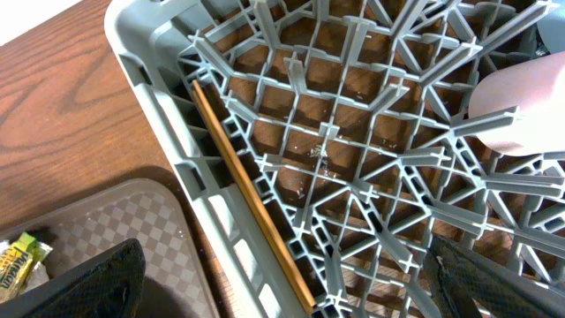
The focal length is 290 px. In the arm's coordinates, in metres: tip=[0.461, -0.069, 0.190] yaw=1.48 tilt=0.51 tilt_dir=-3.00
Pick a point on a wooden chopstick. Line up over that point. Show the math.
Wooden chopstick: at (234, 164)
Where the gripper would land: (304, 208)
Gap right in the image ≈ -0.067 m
Gap up in the image ≈ 0.041 m
Image right, in the arm's axes = (cos(yaw), sin(yaw)) = (cos(1.48), sin(1.48)) = (0.091, 0.996)
Image up, in the arm's axes = (-sin(yaw), cos(yaw)) = (-0.996, 0.091)
Move = gap right * image right + gap up * image up = -0.067 * (0.091, 0.996) + 0.041 * (-0.996, 0.091) = (-0.047, -0.063) m
Goal = tip + move = (0.461, -0.069) + (-0.047, -0.063) = (0.414, -0.132) m
Length of the move = sqrt((-0.047)^2 + (-0.063)^2) = 0.079 m
Already lined up (within 0.02 m)? 0.079 >= 0.02, so no
